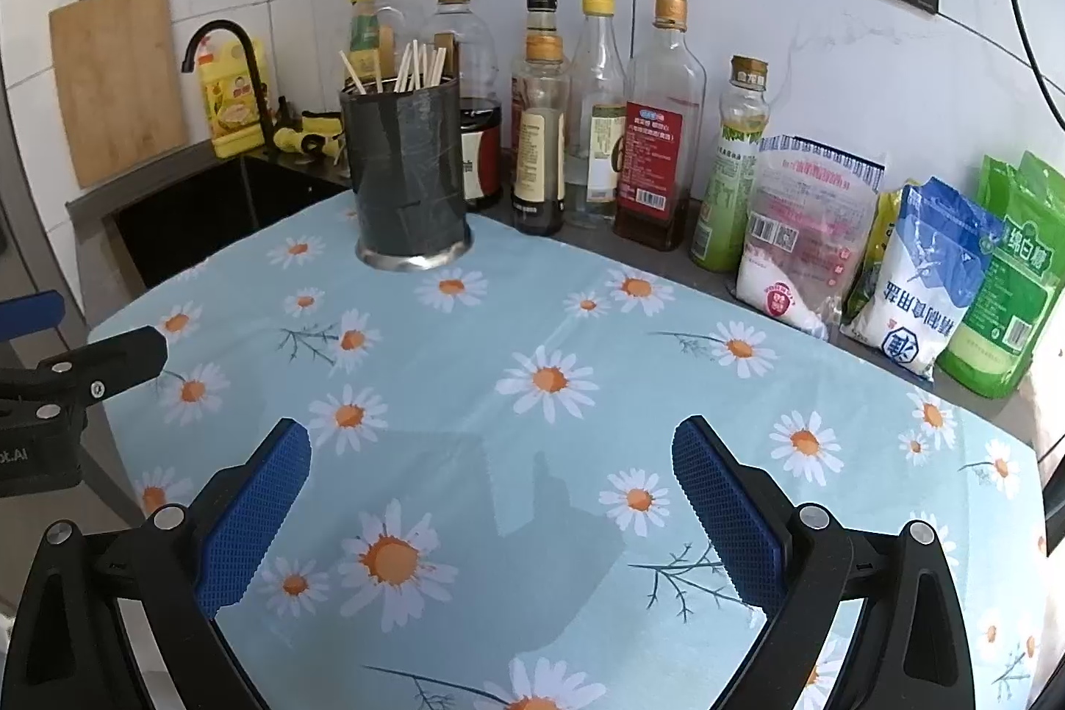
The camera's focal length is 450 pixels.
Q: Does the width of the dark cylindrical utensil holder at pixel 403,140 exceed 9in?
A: no
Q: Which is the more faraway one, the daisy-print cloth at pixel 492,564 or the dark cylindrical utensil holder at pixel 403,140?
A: the dark cylindrical utensil holder
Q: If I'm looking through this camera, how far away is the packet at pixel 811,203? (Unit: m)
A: about 0.292m
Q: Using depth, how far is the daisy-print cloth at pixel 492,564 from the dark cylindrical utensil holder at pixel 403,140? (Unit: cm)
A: about 30.9cm
